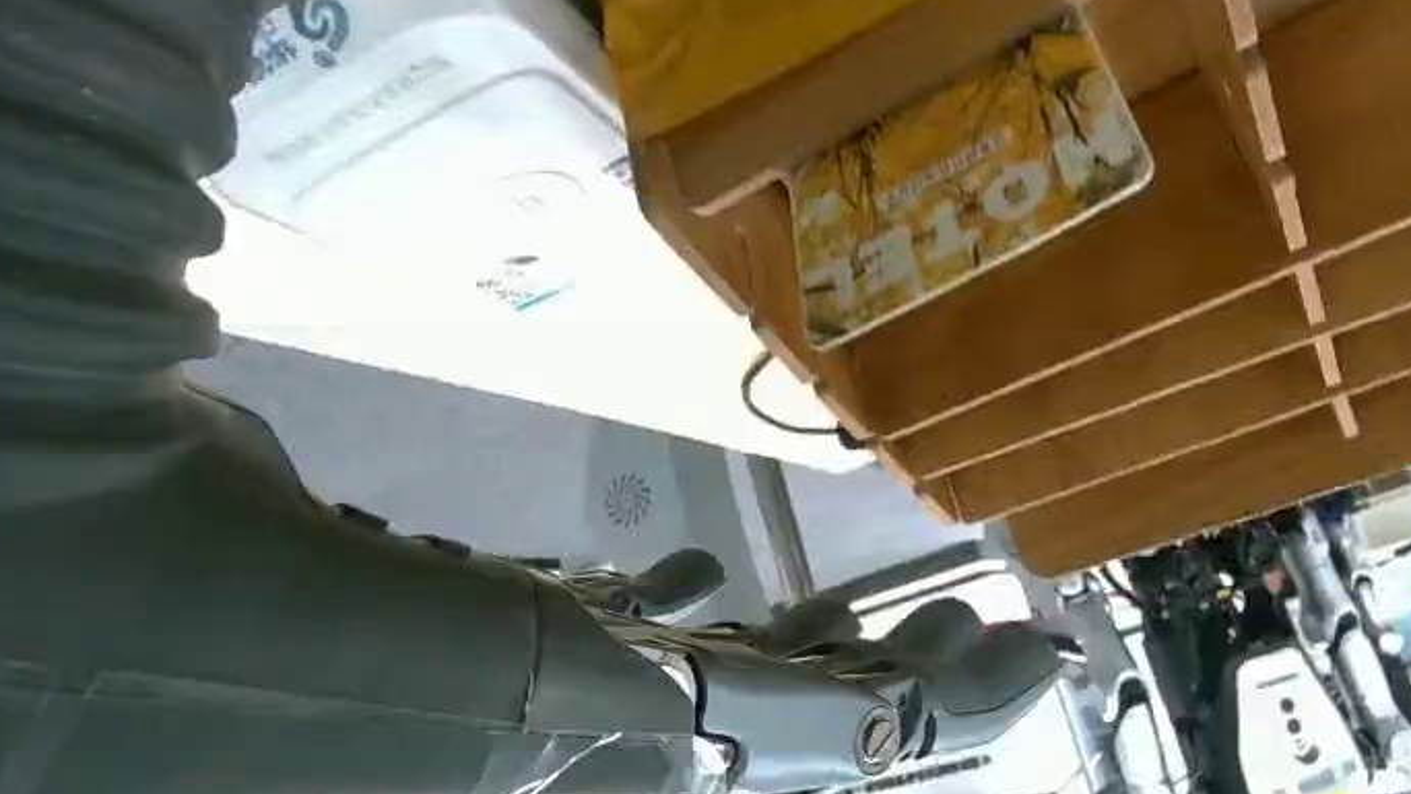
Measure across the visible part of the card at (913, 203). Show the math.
Physical size ≈ 5.5 cm
Edges: (796, 267), (1121, 92)
Size in the image = √((1121 − 796)² + (267 − 92)²) = 369 px
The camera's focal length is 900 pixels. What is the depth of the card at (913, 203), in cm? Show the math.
Distance = focal length × physical size / size in the image = 900 × 5.5 / 369 = 13.4 cm
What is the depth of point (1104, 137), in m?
0.121
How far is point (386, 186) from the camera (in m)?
0.194
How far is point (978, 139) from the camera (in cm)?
13.5
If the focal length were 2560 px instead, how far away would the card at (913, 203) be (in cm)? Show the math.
Distance = focal length × physical size / size in the image = 2560 × 5.5 / 369 = 38.2 cm
